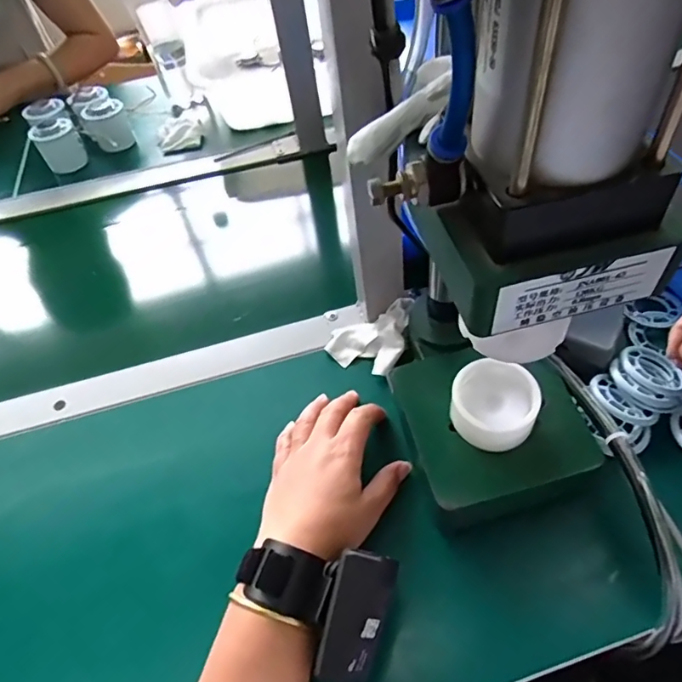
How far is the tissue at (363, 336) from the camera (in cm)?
47.5
